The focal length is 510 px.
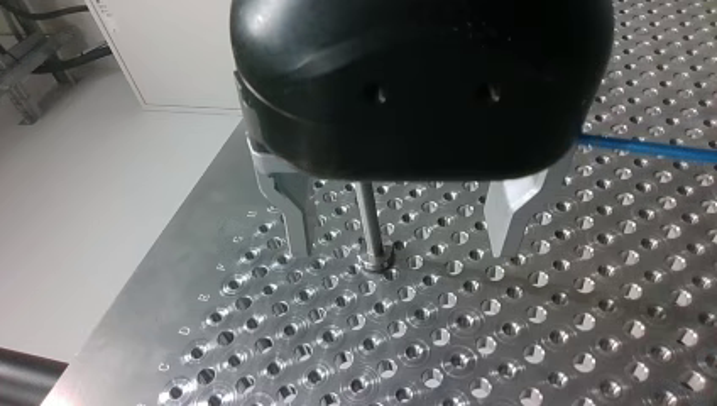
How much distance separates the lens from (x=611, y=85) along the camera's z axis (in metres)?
0.342

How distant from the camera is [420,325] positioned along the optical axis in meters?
0.238

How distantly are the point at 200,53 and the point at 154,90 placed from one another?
0.835 ft

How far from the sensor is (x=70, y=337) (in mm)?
1143

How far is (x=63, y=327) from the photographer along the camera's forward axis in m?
1.166

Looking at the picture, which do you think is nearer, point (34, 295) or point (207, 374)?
point (207, 374)

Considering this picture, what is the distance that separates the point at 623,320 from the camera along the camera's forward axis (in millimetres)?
226

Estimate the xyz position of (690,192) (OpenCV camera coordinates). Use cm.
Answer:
(17.2, -1.4, 27.2)

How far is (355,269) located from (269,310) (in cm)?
4.8

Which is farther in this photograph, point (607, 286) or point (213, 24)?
point (213, 24)

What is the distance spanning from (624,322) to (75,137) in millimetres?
1820

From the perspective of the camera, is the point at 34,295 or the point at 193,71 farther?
the point at 193,71

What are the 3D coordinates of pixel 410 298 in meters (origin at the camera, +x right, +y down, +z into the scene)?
(0.022, 0.039, 0.249)

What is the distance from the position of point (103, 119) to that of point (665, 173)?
180.2cm

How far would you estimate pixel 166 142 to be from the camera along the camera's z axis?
1584 mm

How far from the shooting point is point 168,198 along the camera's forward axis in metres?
1.409

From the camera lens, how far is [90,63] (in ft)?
6.549

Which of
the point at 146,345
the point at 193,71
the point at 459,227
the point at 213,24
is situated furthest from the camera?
the point at 193,71

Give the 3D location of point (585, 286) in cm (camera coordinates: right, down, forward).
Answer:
(10.3, 3.2, 24.0)

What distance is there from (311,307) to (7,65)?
6.020 ft

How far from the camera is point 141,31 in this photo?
1466 millimetres

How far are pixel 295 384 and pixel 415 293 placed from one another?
0.232ft

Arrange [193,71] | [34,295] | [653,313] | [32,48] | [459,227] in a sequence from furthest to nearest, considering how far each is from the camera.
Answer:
[32,48] > [193,71] > [34,295] > [459,227] > [653,313]
